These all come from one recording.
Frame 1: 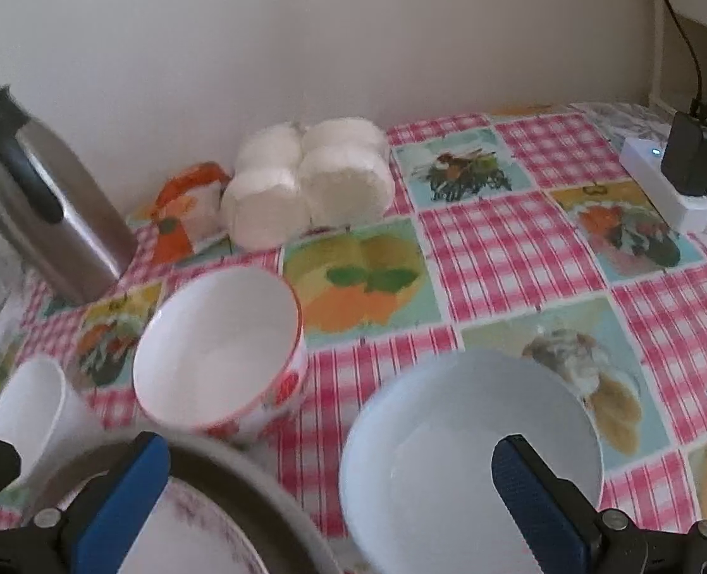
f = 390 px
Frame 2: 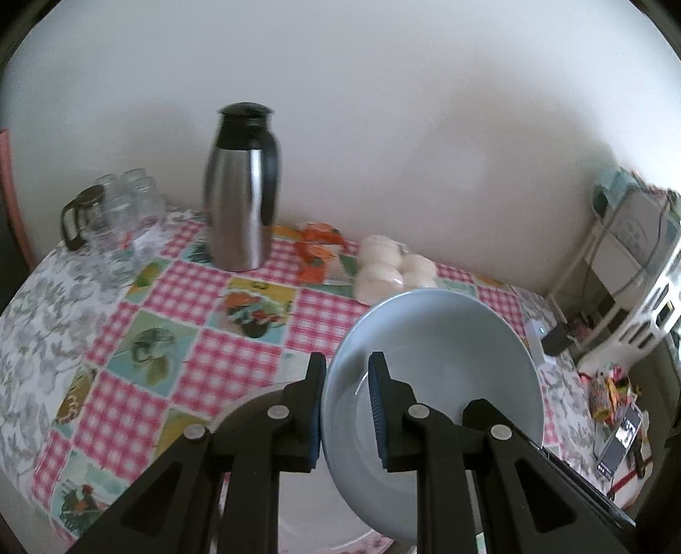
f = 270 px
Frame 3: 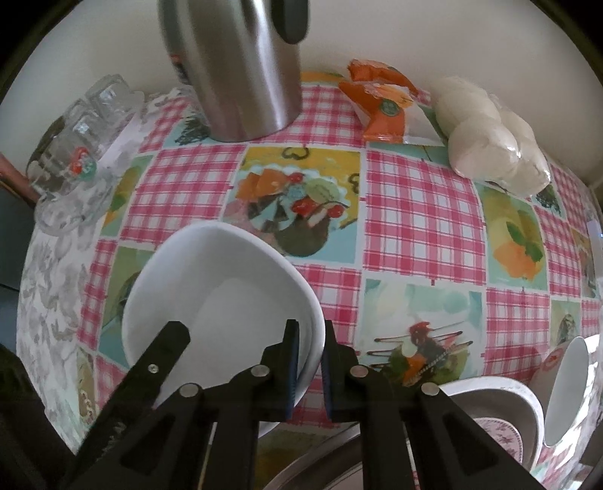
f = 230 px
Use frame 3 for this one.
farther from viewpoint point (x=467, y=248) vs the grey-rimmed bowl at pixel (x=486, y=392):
point (x=467, y=248)
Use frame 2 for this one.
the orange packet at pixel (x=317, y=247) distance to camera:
47.6 centimetres
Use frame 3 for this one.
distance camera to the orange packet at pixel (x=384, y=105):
17.0 centimetres
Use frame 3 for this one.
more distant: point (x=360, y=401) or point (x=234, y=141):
point (x=234, y=141)
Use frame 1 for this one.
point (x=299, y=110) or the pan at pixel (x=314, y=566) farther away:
point (x=299, y=110)
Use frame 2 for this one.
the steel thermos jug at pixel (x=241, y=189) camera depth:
37.5 centimetres
